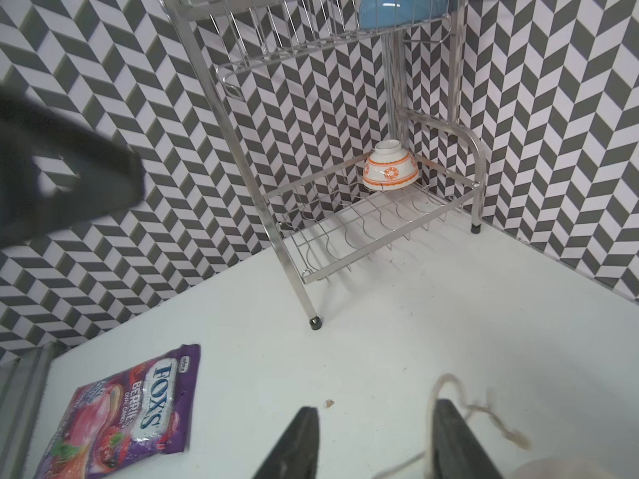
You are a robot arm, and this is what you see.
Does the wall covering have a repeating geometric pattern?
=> Yes, it does.
distance gripper fingertips→the drawstring at column 502, row 426 (centimetres)? Leave out the unit.
=> 25.0
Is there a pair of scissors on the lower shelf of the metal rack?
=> No, there is no pair of scissors on the lower shelf of the rack.
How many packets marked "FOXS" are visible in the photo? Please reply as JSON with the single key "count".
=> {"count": 1}
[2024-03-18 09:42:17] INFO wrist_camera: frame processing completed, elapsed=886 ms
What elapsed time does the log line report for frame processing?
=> 886 ms
